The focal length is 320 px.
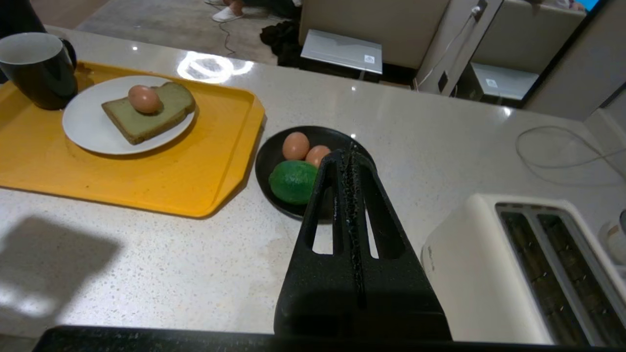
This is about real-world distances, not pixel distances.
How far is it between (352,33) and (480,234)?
1875 mm

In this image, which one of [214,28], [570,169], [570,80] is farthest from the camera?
[214,28]

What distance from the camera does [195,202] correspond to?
1.527 ft

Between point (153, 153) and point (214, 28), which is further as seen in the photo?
point (214, 28)

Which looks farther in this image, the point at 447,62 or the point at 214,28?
the point at 214,28

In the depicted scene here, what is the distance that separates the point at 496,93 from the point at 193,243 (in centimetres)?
197.5

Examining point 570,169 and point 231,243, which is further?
point 570,169

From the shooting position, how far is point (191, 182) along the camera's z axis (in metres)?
0.49

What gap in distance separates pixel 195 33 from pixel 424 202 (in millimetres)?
2263

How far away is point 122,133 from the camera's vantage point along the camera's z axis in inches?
20.18

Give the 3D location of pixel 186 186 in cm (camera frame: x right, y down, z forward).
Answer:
(-19.6, 1.3, 48.0)

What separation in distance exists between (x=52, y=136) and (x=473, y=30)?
5.346ft

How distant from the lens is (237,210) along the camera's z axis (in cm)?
46.8

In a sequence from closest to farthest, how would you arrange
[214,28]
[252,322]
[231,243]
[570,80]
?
[252,322] → [231,243] → [570,80] → [214,28]

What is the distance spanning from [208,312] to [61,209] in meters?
0.26

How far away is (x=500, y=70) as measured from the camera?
205.3 cm

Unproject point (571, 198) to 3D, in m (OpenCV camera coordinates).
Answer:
(0.477, 0.039, 0.582)

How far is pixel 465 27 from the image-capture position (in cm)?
153.8

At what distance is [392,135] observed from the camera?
0.62 meters

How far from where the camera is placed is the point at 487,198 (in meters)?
0.34

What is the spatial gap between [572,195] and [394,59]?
5.571 ft

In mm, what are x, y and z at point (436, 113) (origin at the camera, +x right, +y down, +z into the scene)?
(267, -142, 692)

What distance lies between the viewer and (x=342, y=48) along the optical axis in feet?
6.10
